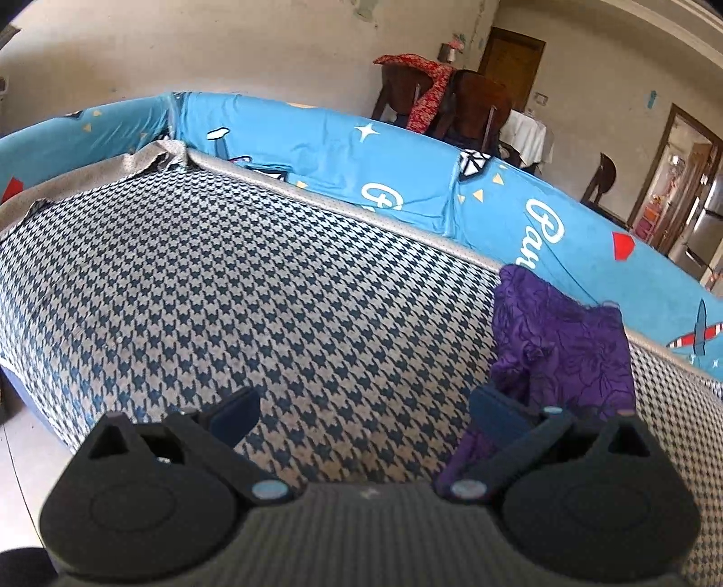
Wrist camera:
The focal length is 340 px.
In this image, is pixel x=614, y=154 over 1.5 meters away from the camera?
yes
